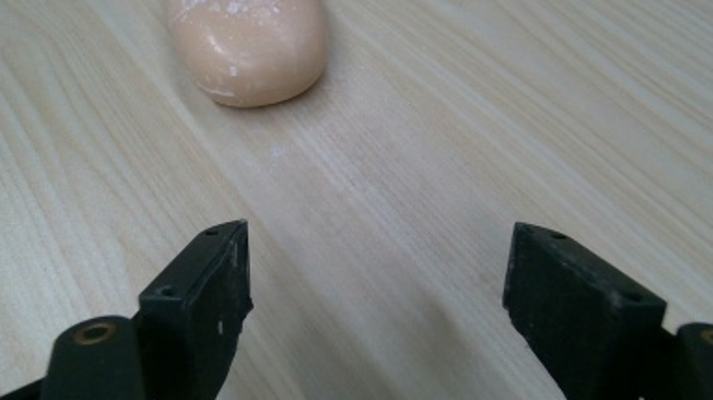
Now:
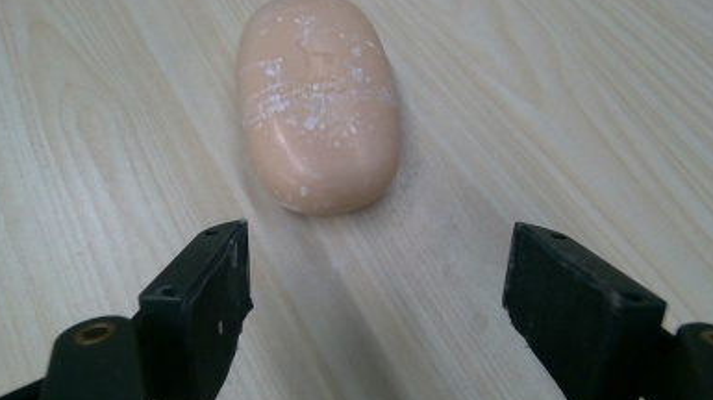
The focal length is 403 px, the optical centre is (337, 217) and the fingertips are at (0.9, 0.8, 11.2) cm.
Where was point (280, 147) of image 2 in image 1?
[205, 32]
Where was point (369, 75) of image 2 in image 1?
out of view
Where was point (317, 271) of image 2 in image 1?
[259, 160]
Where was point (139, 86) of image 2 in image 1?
[67, 19]
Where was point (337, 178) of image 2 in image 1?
[265, 54]
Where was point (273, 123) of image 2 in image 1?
[197, 12]
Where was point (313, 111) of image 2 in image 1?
out of view
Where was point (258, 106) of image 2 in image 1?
[181, 1]
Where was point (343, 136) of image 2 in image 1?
[266, 15]
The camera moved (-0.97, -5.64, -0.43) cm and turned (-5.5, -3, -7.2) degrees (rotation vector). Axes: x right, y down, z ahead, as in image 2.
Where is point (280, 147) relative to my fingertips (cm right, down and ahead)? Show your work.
Same point in image 1: (205, 32)
Lens distortion: small
Without the rotation = (205, 32) rotated by (5.5, 3, 7.2) degrees = (249, -29)
Shift in y = -29 - 147 = -176 px
Pixels from centre = -29 - 217 = -246 px
Depth = (focal length * move down - pixels from centre * move ahead) / shift = (403 * (-5.64) - (-246) * (-0.43)) / (-176) = (-2272.92 - 105.78) / (-176) = -2378.7 / (-176) = 13.5 cm
Right of the camera = (x - centre x) * depth / focal length = (280 - 337) * 13.5 / 403 = -1.9 cm
Down from the camera = (y - centre y) * depth / focal length = (147 - 217) * 13.5 / 403 = -2.3 cm
Offset = (right, down, depth) - fingertips = (-1.9, -2.3, 13.5) - (0.9, 0.8, 11.2) = (-2.8, -3.1, 2.3) cm
Would the fingertips close on that exact spot? no
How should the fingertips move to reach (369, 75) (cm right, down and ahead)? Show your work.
Same point in image 1: out of view, so can't triangulate
Depth by eye ~ 14.3 cm
Right of the camera = (x - centre x) * depth / focal length = (369 - 337) * 14.3 / 403 = 1.1 cm
Down from the camera = (y - centre y) * depth / focal length = (75 - 217) * 14.3 / 403 = -5.0 cm
Offset = (right, down, depth) - fingertips = (1.1, -5.0, 14.3) - (0.9, 0.8, 11.2) = (0.2, -5.8, 3.1) cm
Would the fingertips close on that exact spot? no
